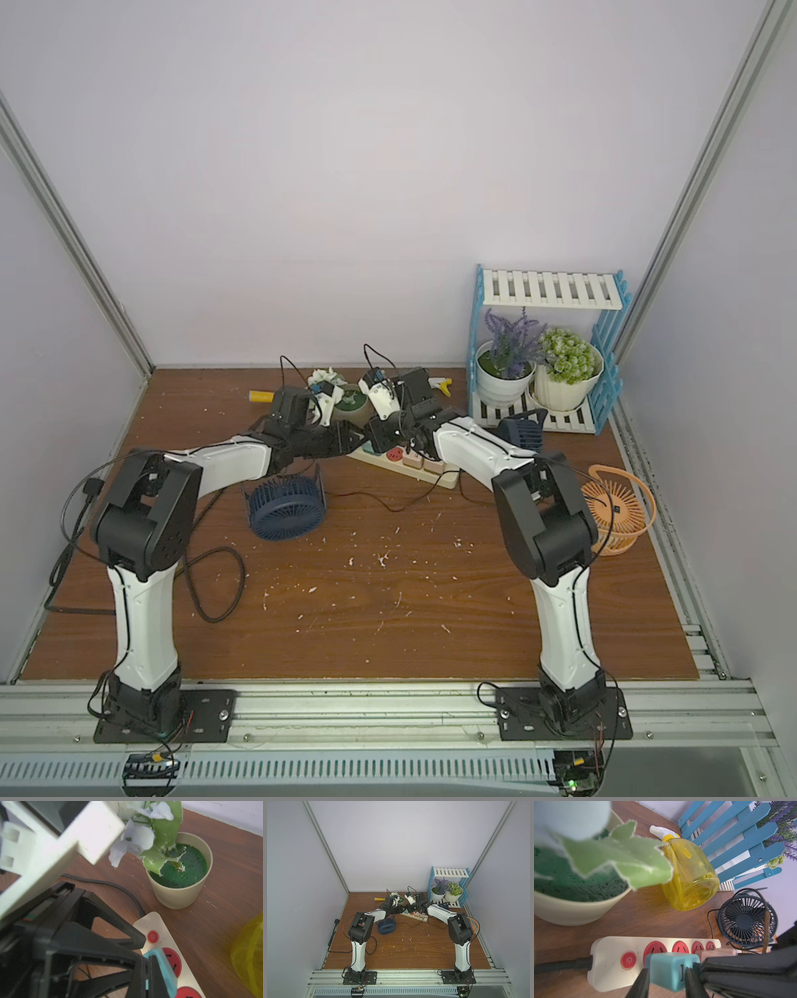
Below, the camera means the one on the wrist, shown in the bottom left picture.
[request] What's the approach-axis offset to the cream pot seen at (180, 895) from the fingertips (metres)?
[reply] 0.079 m
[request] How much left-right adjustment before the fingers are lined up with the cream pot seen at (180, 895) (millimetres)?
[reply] right by 50 mm
